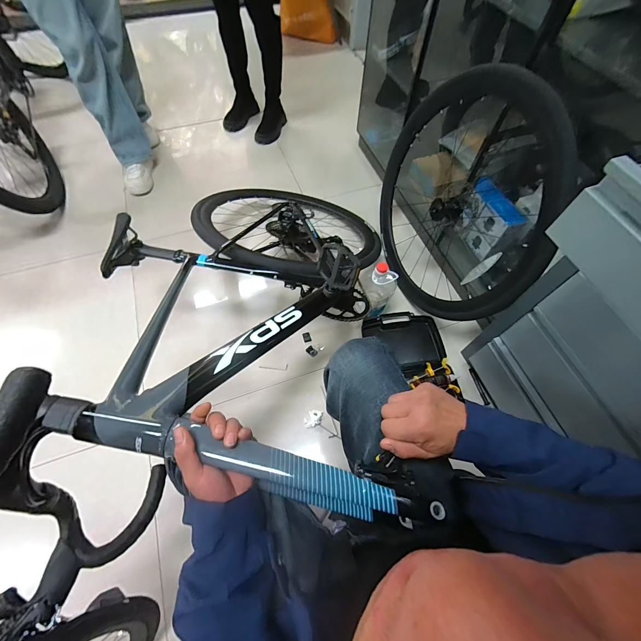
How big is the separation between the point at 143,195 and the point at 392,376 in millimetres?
1411

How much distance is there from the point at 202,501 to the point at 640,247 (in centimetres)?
56.9

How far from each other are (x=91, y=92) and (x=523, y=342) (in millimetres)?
1681

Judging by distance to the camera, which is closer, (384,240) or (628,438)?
(628,438)

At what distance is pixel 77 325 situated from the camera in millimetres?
1072

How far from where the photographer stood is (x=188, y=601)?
0.357m

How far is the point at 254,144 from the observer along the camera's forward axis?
1541 mm

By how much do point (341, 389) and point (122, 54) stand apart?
159.3 cm

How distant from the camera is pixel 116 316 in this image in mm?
1084

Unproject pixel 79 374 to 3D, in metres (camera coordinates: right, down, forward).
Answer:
(-0.814, 0.182, 1.042)

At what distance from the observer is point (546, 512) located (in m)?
0.247

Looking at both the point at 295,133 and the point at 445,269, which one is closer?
the point at 445,269

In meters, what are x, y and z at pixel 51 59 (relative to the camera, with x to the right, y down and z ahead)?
(-1.412, -1.372, 1.620)

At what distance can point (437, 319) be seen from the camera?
3.499 feet

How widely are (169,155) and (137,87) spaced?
0.272 m

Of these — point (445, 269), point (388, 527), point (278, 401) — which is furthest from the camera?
point (445, 269)

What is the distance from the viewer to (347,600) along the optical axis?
0.382 meters

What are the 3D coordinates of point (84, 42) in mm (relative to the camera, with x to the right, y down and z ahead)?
(-816, -961, 1066)

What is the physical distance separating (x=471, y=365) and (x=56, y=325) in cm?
141.5

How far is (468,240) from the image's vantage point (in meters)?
1.124

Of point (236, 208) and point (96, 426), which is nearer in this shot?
point (96, 426)

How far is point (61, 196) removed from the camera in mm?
1312

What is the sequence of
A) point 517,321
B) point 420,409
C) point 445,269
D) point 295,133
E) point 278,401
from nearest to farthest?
point 420,409
point 517,321
point 278,401
point 445,269
point 295,133
